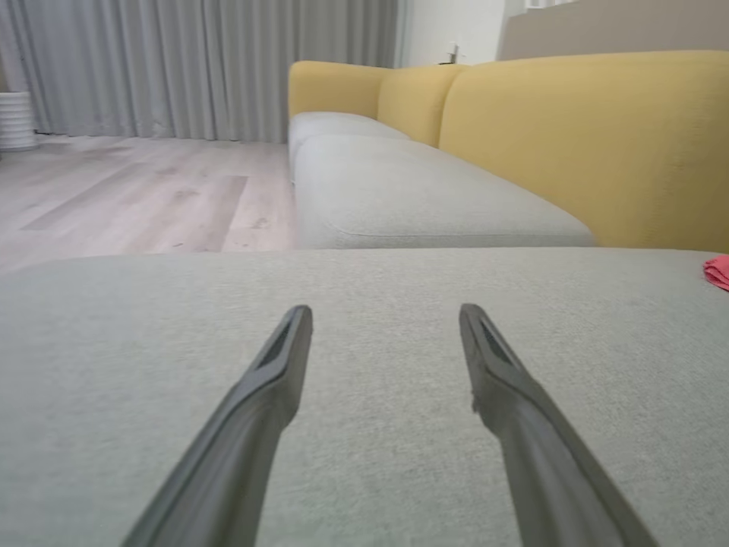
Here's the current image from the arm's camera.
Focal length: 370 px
What depth would a depth sensor at the camera report for point (581, 99) in inches? Answer in a sentence.
It's roughly 32.1 inches from the lens.
Which is closer: point (414, 168), point (454, 251)? Tell me briefly.
Point (454, 251).
Which of these two is further from the camera: point (569, 525), point (480, 60)? Answer in a sentence.
Point (480, 60) is the more distant one.
Quick one: point (13, 455) or point (414, 328), which is farther out from the camera? Answer in a sentence.
My answer is point (414, 328).
Not the pixel distance, the real one: how far is point (414, 168) from point (569, 525) in inches? Tell me briefly.
roughly 36.7 inches
How distant is point (454, 251) from point (414, 328) in inches? Tell me briefly.
Around 8.1 inches, point to point.
